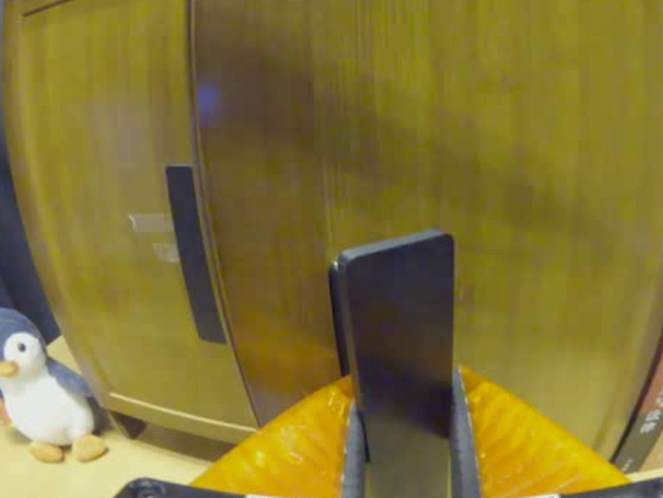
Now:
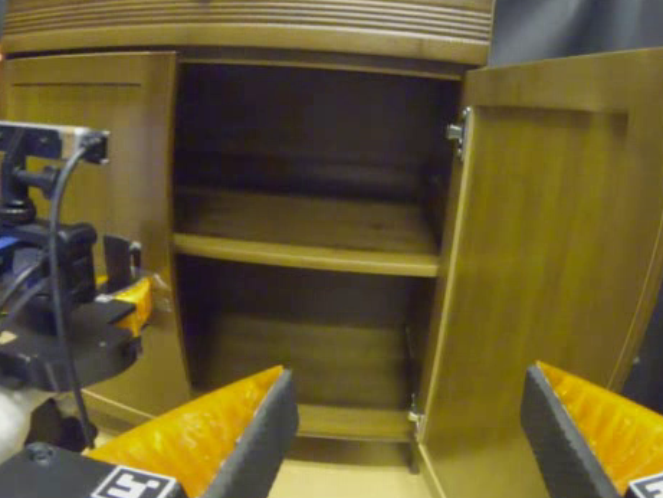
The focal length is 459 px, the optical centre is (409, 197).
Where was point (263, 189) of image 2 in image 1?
hidden
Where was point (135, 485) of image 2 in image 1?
on the gripper
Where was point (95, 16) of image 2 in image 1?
out of view
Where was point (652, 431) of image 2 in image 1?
on the gripper
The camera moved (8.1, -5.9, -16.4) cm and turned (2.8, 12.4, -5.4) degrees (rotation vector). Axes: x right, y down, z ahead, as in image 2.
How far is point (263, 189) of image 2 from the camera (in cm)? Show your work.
In image 1: hidden, so can't triangulate
Estimated depth ≈ 74.2 cm
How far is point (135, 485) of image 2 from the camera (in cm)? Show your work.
In image 1: it moves with the camera, so can't triangulate
Estimated depth ≈ 6.4 cm
